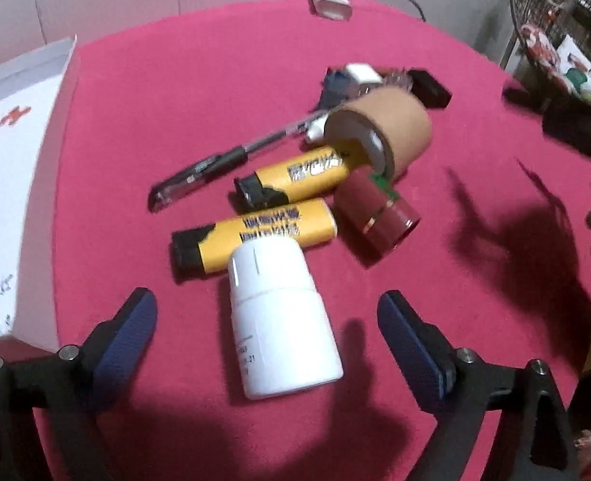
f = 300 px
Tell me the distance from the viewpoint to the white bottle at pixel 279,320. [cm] about 9.5 cm
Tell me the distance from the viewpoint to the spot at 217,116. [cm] about 19.2 cm
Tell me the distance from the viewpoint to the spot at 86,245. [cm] about 12.9 cm
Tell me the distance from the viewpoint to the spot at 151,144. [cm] about 17.1 cm
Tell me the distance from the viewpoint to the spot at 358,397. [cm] about 11.5 cm
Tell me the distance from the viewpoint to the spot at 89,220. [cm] about 13.6 cm
